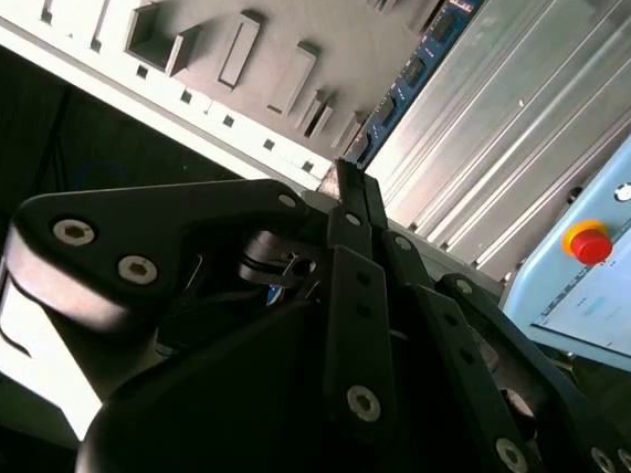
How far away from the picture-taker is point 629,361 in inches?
18.31

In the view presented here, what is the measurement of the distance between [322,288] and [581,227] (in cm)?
34.8

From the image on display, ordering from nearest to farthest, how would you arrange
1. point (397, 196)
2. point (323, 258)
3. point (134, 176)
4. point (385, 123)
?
1. point (323, 258)
2. point (385, 123)
3. point (397, 196)
4. point (134, 176)

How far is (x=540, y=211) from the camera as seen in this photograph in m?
0.40

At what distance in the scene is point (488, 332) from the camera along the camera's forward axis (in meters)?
0.11

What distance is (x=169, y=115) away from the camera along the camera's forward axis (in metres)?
0.38

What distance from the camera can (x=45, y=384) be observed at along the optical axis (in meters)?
0.08

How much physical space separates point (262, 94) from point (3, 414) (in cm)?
212.5

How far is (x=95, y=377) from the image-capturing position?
0.07 meters

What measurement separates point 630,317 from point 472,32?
325 millimetres

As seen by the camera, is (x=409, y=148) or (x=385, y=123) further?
(x=409, y=148)

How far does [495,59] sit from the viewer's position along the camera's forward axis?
33.3cm

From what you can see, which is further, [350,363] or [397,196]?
[397,196]

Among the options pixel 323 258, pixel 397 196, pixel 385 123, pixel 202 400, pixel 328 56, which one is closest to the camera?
pixel 202 400

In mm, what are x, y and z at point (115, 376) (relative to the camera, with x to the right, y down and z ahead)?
(-31, 22, 69)

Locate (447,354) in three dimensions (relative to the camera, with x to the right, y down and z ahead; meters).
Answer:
(0.026, 0.023, 0.087)

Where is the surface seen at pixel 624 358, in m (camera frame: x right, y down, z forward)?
(0.330, 0.130, 0.462)

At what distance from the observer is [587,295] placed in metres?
0.41

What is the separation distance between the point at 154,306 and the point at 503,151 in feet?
1.20

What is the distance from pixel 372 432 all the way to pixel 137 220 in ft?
0.18

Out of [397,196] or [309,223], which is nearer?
[309,223]

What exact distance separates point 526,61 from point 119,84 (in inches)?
13.09

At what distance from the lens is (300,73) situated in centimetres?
33.4
